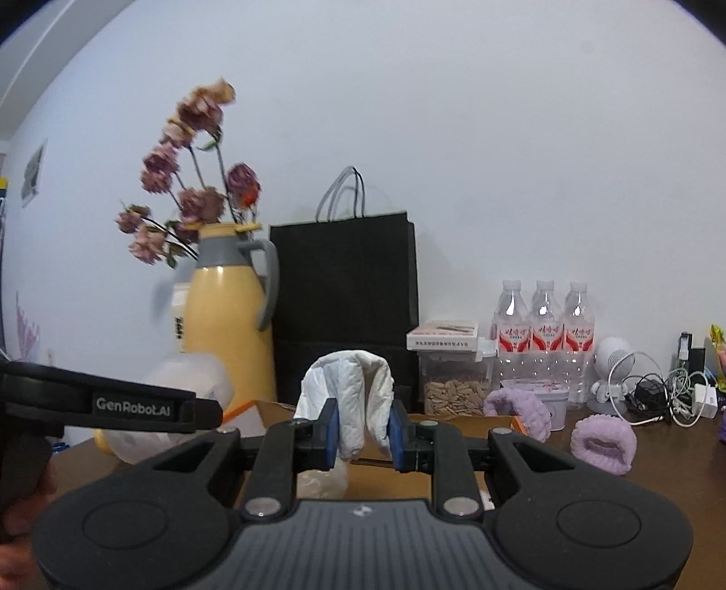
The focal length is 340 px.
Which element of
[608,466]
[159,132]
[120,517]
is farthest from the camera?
[159,132]

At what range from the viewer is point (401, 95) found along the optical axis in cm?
56.1

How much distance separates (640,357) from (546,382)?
232 millimetres

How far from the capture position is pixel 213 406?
14.8cm

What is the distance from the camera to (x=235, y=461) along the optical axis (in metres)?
0.081

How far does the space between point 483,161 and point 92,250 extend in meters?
1.220

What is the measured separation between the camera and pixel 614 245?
0.492m

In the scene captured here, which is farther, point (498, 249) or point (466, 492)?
point (498, 249)

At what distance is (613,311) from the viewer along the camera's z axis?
509 mm

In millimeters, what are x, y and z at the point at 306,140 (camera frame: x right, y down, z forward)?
(-120, -392, 626)

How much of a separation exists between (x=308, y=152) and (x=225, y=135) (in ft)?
0.827

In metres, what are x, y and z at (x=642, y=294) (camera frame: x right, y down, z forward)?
(0.538, -0.064, 0.485)

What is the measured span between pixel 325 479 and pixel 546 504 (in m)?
0.265

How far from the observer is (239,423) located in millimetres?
381

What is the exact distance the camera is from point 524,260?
548 mm

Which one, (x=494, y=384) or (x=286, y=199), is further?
(x=286, y=199)

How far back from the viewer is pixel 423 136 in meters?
0.564

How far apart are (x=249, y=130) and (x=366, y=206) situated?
0.359 metres

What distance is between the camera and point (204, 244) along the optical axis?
448 mm

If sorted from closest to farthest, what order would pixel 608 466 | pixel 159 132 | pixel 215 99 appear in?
pixel 608 466
pixel 215 99
pixel 159 132

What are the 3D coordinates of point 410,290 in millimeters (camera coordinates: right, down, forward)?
(69, -55, 495)

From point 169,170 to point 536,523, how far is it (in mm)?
633

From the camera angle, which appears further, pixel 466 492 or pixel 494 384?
pixel 494 384
